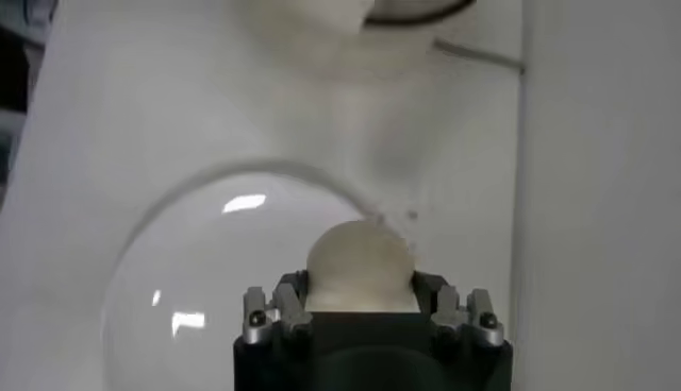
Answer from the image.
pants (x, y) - pants not found
the plate at [193, 309] depth value - 372 mm
